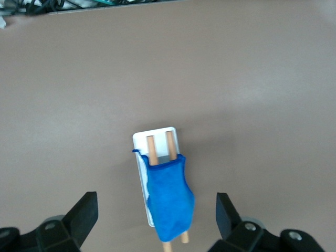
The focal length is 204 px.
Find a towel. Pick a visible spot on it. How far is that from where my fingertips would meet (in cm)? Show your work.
Where the fingertips would meet: pixel (156, 204), depth ≈ 16.4 cm
Towel: pixel (169, 197), depth ≈ 39.0 cm
Forward = object depth - fingertip depth = 39.0 - 16.4 = 22.6 cm
Right of the fingertips ≈ 1.0 cm
Down from the fingertips ≈ 7.1 cm
Total distance = sqrt(forward^2 + right^2 + down^2) = sqrt(22.6^2 + 1.0^2 + 7.1^2) = 23.7 cm
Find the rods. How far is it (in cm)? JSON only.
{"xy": [151, 146], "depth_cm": 37.8}
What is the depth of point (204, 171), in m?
0.535
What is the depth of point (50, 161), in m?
0.479
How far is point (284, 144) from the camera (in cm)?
56.8
